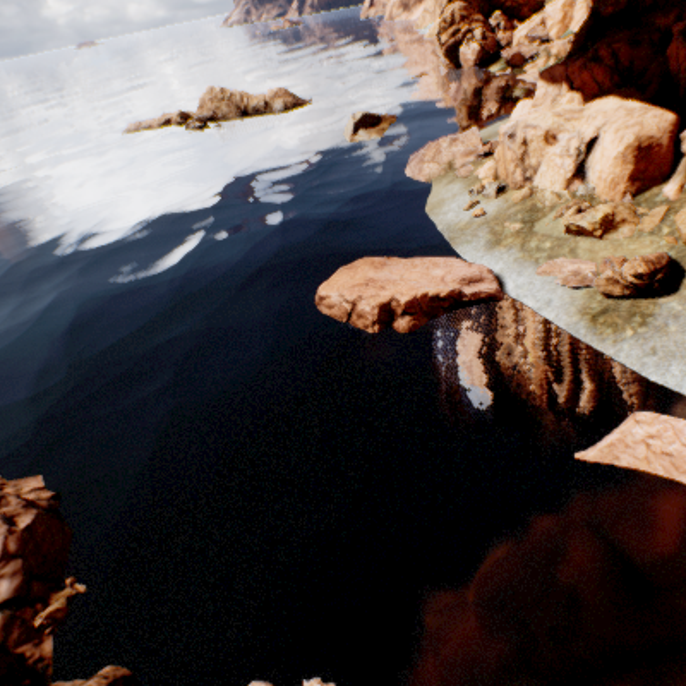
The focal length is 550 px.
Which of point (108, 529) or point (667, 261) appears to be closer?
point (108, 529)

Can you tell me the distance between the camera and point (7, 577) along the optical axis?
9846 millimetres

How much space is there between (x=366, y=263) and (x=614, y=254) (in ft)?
24.3

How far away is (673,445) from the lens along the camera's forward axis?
938 centimetres

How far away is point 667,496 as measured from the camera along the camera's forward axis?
9.02m

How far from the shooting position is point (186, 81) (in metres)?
74.9

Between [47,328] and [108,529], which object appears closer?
[108,529]

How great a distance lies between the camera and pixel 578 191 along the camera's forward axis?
16144 millimetres

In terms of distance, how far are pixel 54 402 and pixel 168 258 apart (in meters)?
8.62

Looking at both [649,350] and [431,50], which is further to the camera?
[431,50]

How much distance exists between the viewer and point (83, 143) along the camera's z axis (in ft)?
159

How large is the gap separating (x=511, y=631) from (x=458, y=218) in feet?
47.1

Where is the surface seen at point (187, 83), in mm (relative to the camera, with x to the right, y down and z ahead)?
(-20744, -35076, 72635)

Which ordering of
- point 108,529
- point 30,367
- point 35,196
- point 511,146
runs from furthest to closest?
1. point 35,196
2. point 511,146
3. point 30,367
4. point 108,529

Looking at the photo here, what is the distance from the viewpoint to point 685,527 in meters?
8.54

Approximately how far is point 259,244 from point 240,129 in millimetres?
23180

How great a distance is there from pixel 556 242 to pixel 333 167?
1575 cm

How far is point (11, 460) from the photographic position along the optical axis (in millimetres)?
13571

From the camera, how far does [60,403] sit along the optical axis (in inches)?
594

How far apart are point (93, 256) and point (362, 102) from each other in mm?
25291

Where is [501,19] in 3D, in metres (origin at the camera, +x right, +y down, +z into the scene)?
(12.92, -26.40, 42.44)

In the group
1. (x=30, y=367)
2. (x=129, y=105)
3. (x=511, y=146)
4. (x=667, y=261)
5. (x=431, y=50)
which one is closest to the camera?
(x=667, y=261)

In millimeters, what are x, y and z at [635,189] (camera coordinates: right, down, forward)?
(8064, -4261, 14481)
